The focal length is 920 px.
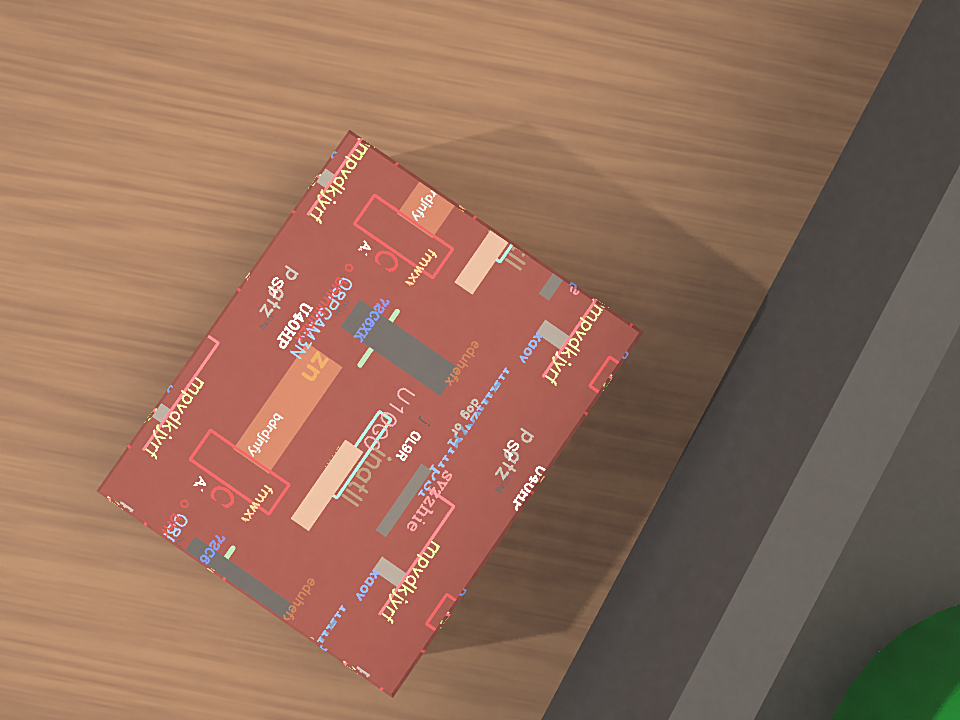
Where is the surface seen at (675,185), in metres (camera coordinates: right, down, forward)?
(0.046, -0.041, 0.219)

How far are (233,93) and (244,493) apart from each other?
9.6 centimetres

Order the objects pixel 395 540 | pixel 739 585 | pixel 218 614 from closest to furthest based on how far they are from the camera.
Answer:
pixel 739 585 < pixel 395 540 < pixel 218 614

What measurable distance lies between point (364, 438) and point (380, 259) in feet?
0.121

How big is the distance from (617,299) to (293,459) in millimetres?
84

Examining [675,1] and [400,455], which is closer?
[400,455]

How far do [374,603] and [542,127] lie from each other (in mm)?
115

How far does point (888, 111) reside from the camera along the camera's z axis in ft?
0.650

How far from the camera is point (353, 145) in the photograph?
19.0 centimetres

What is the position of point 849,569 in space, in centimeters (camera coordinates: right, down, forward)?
(8.5, 4.8, 21.3)

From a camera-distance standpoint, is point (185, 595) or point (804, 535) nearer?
point (804, 535)

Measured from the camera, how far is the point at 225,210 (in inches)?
8.60

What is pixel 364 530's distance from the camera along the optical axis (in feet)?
0.616

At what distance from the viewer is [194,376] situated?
18.9cm

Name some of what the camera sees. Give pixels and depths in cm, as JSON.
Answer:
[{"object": "box", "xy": [370, 413], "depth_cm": 18.8}]

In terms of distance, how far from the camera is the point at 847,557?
21.3 centimetres

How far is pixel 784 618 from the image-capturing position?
0.463 feet

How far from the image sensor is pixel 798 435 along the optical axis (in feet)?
0.492
